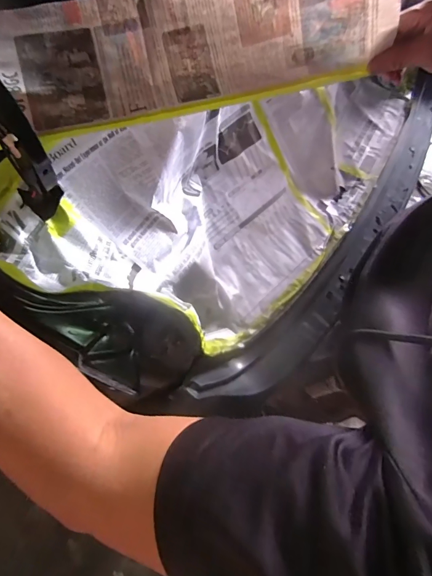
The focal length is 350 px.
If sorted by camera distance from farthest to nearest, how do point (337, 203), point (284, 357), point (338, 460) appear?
point (337, 203) → point (284, 357) → point (338, 460)

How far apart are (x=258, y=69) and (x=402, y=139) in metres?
0.661

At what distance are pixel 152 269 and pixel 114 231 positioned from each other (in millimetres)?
81

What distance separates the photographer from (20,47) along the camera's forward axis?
13.71 inches

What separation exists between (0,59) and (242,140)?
1.494 ft

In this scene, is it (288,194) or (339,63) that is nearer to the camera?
(339,63)

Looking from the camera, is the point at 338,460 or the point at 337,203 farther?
the point at 337,203

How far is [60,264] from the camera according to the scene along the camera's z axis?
40.8 cm

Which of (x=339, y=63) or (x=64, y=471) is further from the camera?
(x=339, y=63)

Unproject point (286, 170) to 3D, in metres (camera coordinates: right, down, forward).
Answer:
(0.146, -0.262, 0.761)

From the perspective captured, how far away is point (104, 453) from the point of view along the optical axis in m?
0.227

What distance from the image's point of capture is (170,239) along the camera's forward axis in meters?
0.550

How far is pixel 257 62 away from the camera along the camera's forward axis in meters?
0.407

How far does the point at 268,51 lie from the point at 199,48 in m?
0.084

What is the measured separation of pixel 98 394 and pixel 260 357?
0.465m

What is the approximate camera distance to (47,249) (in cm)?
41.3

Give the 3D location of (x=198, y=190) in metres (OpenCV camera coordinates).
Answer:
(-0.038, -0.192, 0.653)

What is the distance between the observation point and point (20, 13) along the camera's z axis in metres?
0.342

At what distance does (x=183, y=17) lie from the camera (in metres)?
0.383

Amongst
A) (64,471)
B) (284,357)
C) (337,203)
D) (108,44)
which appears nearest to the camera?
(64,471)

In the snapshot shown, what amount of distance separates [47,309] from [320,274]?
23.15 inches

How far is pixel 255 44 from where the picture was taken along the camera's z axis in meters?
0.404

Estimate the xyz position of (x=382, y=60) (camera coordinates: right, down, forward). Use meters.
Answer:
(0.193, -0.272, 0.409)
